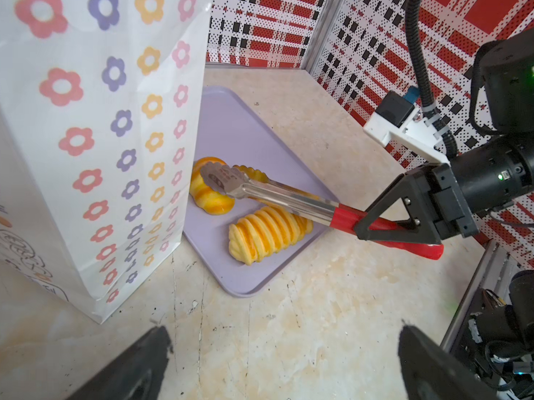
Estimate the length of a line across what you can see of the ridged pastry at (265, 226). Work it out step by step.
Actual size ≈ 5.9 cm
Edges: (257, 211), (278, 251)
Apparent size = √((278 - 257)² + (251 - 211)²) = 45 px
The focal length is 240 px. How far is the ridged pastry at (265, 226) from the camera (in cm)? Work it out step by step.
Distance = focal length · actual size / apparent size = 240 · 5.9 / 45 = 31.5 cm
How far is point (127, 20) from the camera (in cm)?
10.3
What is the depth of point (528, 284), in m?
0.333
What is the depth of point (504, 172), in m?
0.214
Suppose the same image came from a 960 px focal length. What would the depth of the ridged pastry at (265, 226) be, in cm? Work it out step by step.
Distance = focal length · actual size / apparent size = 960 · 5.9 / 45 = 125.9 cm
